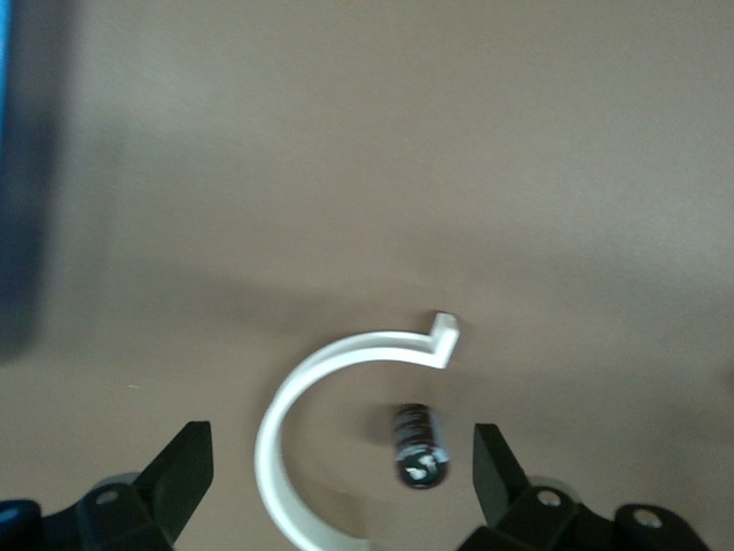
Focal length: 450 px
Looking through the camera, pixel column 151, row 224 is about 262 millimetres away.
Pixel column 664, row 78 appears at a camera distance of 237 millimetres.
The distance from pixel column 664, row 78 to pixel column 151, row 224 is 298 millimetres.
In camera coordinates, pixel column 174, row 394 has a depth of 286 millimetres.
